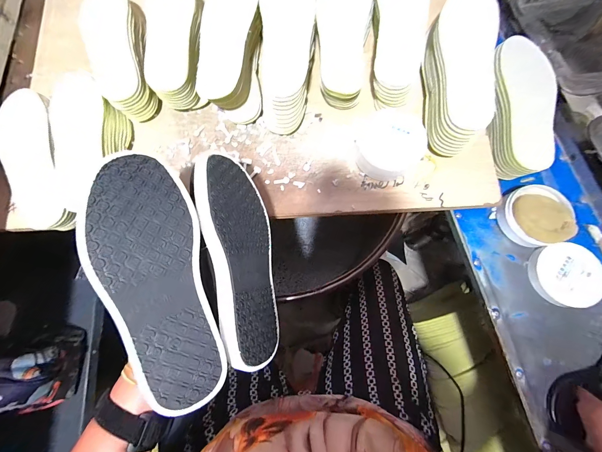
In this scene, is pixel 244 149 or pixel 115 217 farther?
pixel 244 149

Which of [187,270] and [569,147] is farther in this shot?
[569,147]

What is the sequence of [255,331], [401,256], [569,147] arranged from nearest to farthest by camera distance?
[255,331] → [569,147] → [401,256]

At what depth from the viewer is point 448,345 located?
2.112 ft

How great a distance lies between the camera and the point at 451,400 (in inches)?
24.11

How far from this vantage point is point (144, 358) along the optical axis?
230 mm

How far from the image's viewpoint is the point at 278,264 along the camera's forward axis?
0.839m

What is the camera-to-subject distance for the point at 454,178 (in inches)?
16.89

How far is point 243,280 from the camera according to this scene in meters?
0.289

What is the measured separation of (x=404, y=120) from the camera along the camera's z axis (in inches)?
17.73

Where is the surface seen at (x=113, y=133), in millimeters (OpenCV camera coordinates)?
(-310, -152, 427)

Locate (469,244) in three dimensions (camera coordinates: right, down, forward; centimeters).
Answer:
(29.5, 3.3, 45.3)

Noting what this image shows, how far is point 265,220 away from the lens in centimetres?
34.8

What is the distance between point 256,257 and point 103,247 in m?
0.150

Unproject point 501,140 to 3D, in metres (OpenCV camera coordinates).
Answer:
(0.343, -0.145, 0.442)

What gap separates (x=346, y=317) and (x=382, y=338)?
0.084 meters

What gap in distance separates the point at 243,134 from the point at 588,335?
67.0 cm

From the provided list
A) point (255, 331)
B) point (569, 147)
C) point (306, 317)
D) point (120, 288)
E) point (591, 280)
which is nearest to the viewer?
point (120, 288)

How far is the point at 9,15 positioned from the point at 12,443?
2.785 ft

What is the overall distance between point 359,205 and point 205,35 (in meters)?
0.366

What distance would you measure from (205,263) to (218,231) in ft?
0.128

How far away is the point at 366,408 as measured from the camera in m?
0.374

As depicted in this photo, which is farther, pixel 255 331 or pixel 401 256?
pixel 401 256
